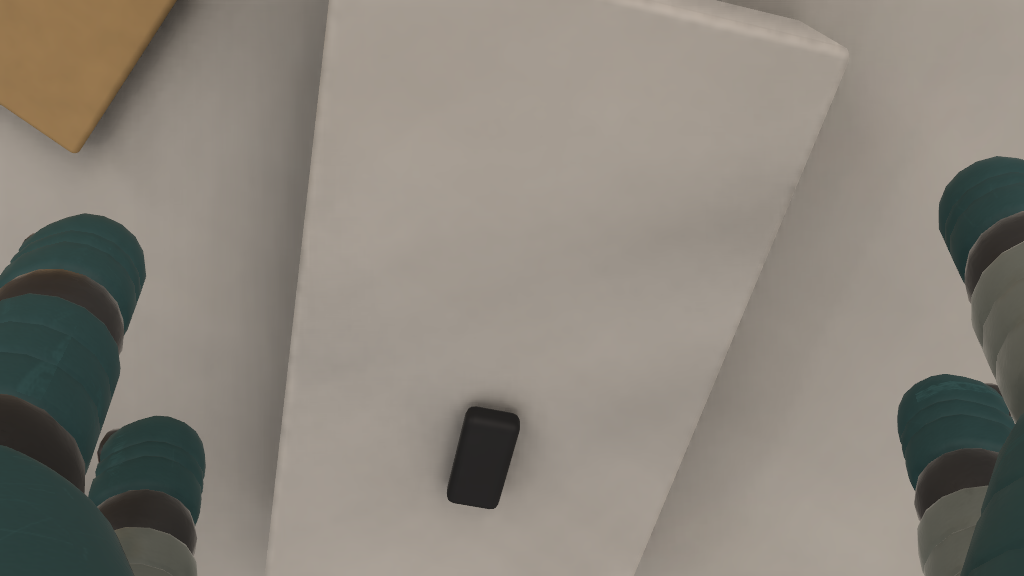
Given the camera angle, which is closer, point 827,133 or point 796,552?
point 827,133

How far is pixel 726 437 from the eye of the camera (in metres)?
0.214

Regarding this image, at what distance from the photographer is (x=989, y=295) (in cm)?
8.9

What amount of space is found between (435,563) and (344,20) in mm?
128

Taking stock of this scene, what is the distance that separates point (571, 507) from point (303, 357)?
0.233 feet

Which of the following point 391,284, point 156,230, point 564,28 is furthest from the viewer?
point 156,230

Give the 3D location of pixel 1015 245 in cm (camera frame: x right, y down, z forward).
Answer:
(5.8, -0.5, 9.4)

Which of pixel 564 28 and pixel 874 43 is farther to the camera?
pixel 874 43

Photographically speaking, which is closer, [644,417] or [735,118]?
[735,118]

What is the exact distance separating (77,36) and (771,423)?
183mm

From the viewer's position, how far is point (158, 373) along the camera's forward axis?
0.671 ft

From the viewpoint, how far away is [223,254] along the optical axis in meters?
0.189

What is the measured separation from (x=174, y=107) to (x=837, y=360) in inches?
6.56

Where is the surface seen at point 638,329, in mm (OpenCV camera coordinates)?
(26, 9, 165)

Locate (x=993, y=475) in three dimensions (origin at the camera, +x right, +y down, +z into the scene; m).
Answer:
(0.041, 0.016, 0.068)

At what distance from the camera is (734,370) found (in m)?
0.204

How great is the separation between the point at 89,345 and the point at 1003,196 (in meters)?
0.112

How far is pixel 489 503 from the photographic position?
0.180 meters

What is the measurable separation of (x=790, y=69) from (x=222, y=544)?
0.196 meters

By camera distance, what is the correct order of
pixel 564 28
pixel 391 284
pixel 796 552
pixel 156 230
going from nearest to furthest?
pixel 564 28
pixel 391 284
pixel 156 230
pixel 796 552

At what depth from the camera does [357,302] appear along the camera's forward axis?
0.163 meters

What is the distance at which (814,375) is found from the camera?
0.204 m

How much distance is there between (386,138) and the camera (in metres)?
0.146
